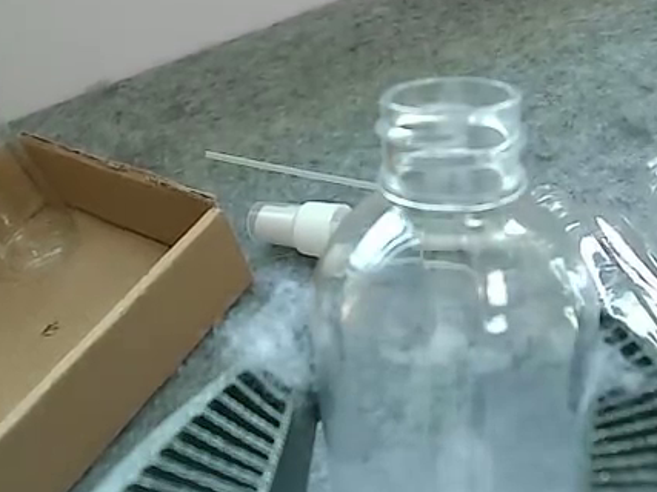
Input: Tell me how far into the scene the surface at (242, 154) sits, measured from the camera.
Output: About 13.8in.
Input: How far do you reckon the surface at (86, 377) is from the surface at (19, 334)?
Output: About 3.5in.
Input: Estimate the camera's range to the surface at (19, 334).
Output: About 11.8in.
